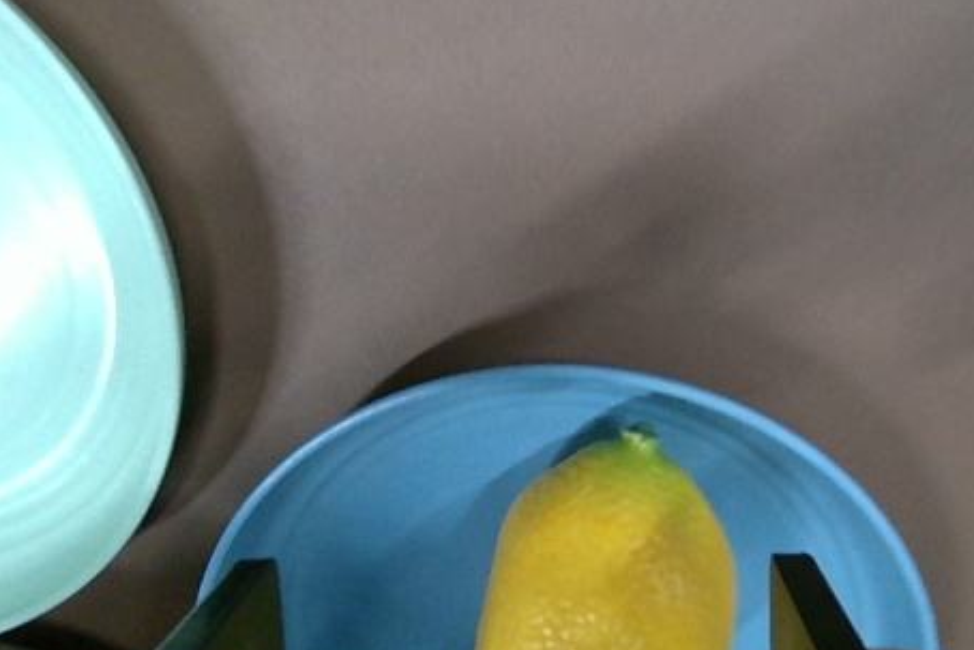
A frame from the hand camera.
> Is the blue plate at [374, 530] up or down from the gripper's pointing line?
You'd move down.
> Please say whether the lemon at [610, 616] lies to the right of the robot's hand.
yes
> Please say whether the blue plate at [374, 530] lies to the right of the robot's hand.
no
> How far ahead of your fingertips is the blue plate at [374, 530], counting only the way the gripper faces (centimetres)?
Something like 6.7 cm.
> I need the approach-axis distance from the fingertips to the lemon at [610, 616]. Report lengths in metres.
The lemon at [610, 616]: 0.012 m.
